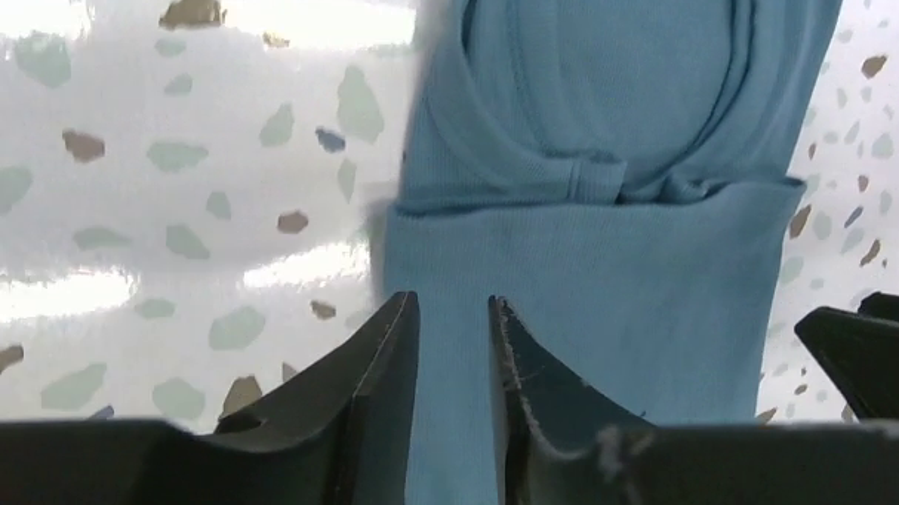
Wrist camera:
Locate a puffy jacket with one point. I don't see any puffy jacket in this image.
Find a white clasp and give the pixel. I don't see the white clasp anywhere in the frame.
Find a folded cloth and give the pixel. (622, 71)
